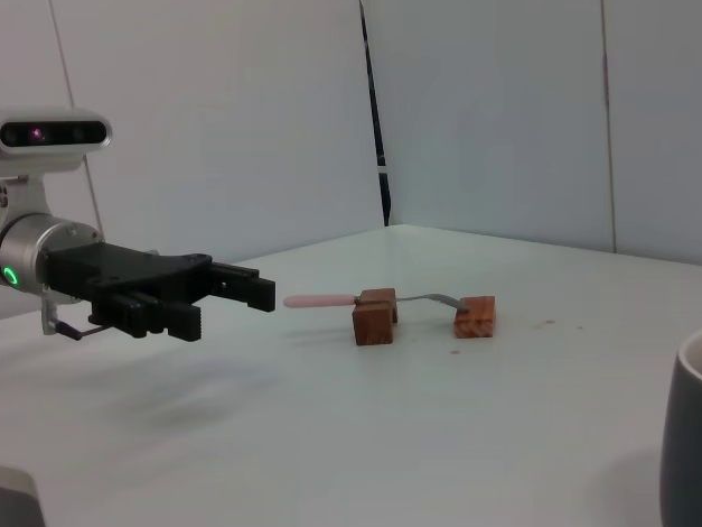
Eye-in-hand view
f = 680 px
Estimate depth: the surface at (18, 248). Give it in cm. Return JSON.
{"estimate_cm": 46}

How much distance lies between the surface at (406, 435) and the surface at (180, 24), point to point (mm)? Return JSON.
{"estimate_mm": 667}

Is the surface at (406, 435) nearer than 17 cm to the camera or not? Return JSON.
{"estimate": false}

